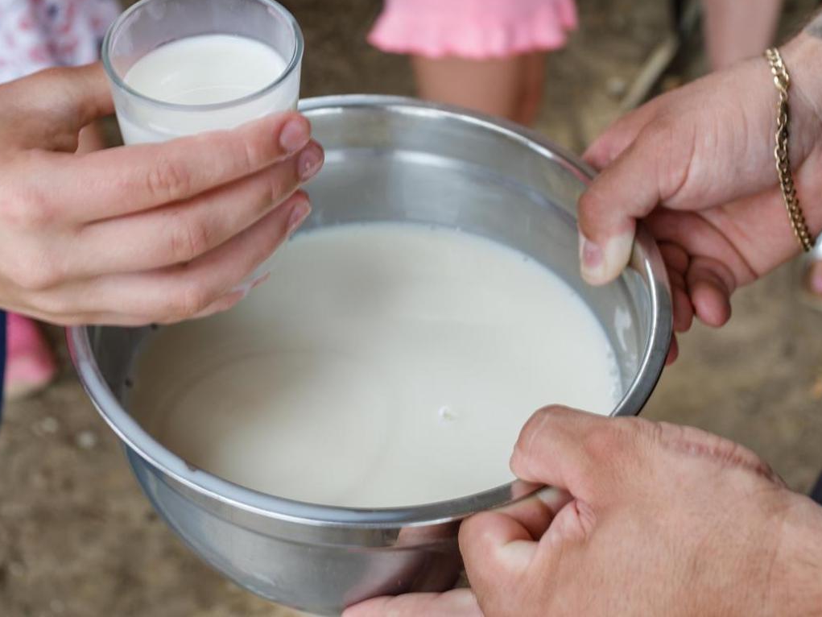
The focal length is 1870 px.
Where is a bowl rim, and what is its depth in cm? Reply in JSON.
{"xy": [411, 511], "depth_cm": 63.3}
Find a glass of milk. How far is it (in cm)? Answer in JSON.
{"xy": [200, 62], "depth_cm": 67.5}
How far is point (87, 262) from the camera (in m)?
0.627
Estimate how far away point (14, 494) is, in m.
1.128
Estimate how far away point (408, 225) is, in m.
0.792
